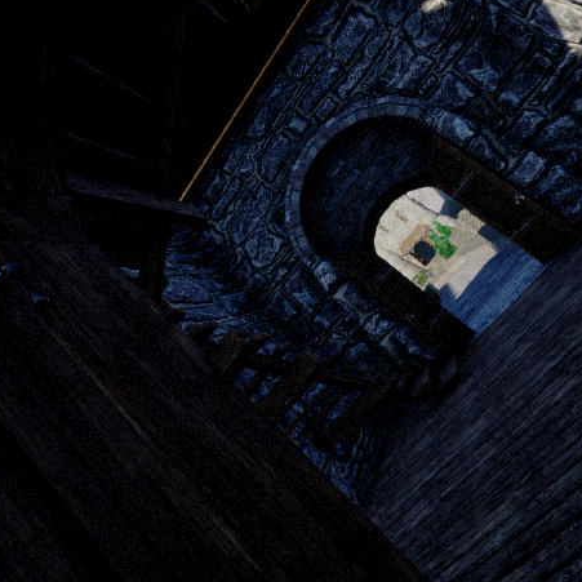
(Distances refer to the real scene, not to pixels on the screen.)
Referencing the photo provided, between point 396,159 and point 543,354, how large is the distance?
15.5 ft

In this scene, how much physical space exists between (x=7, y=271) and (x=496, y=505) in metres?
2.93

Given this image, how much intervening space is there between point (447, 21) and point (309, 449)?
688cm

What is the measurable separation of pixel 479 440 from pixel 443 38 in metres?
6.34

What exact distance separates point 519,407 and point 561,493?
134 centimetres

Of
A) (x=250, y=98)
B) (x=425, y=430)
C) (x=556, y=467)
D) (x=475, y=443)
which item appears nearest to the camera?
(x=556, y=467)

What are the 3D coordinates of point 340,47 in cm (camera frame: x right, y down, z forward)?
(85, -431, 737)

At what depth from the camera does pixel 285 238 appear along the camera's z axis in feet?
25.9

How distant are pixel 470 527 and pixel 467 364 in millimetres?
3662

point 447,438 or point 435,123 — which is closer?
point 447,438

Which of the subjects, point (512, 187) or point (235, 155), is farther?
point (235, 155)

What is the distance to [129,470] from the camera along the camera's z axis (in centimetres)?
60

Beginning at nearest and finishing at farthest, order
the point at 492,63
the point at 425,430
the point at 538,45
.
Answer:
the point at 425,430
the point at 538,45
the point at 492,63

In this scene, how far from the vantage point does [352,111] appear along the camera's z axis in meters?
7.25

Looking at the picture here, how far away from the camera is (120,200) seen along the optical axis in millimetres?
2228

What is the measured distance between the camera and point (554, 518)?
82.1 inches

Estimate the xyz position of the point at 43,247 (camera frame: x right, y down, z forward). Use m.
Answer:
(-0.63, -0.11, 1.03)

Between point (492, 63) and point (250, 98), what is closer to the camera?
point (492, 63)

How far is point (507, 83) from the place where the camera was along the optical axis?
21.5 feet

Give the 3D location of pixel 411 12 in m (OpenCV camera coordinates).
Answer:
(1.97, -4.61, 6.94)

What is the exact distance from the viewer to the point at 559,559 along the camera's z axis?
186cm

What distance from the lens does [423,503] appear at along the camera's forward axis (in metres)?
3.54

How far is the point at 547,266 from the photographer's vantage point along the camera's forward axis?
664 cm
